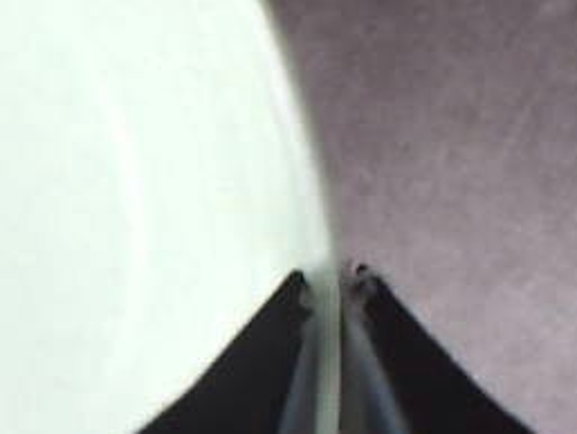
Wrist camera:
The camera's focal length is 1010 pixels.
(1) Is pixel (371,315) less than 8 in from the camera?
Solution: yes
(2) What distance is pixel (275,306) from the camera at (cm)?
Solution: 11.8
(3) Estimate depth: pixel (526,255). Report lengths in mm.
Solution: 340
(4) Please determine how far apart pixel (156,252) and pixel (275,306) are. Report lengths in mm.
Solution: 41
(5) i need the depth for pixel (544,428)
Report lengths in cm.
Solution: 35.1
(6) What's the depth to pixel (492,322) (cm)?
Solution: 34.9
